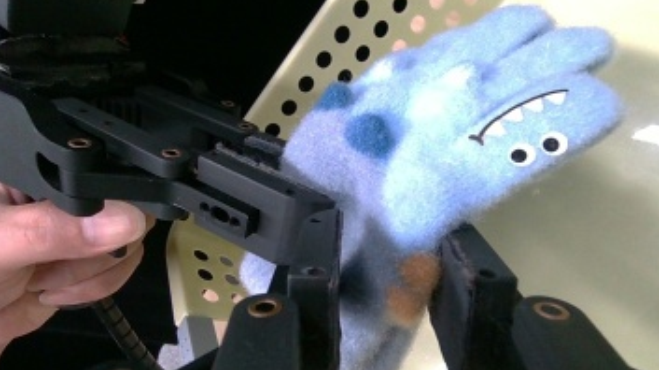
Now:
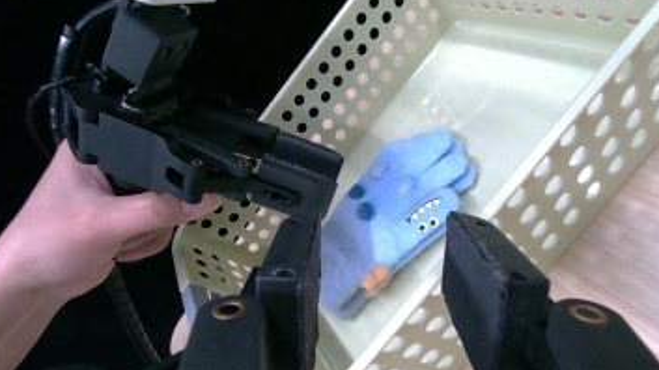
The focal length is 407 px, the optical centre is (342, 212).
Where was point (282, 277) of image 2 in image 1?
on the gripper
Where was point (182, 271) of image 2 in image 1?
[177, 293]
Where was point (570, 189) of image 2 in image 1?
out of view
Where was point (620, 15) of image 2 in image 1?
out of view
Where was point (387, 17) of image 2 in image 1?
out of view
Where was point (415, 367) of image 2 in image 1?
out of view
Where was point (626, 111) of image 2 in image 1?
out of view
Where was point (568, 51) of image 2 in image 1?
out of view
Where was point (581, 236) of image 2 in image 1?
out of view
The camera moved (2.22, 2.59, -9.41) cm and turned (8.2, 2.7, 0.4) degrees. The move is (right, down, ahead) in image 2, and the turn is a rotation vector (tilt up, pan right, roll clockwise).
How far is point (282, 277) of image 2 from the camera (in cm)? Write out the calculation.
In image 1: it moves with the camera, so can't triangulate
Estimated depth ≈ 7.1 cm
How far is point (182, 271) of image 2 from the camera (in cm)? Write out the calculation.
In image 1: (177, 293)
Lens distortion: small
With the camera's turn undone = (177, 293) rotated by (-8.2, -2.7, -0.4) degrees = (148, 360)
Parallax in y = 360 - 271 = 89 px
Pixels from centre = 360 - 212 = 148 px
Depth = (focal length × move down - pixels from centre × move ahead) / parallax = (407 × 2.59 - 148 × (-9.41)) / 89 = (1054.13 - (-1392.68)) / 89 = 2446.81 / 89 = 27.5 cm
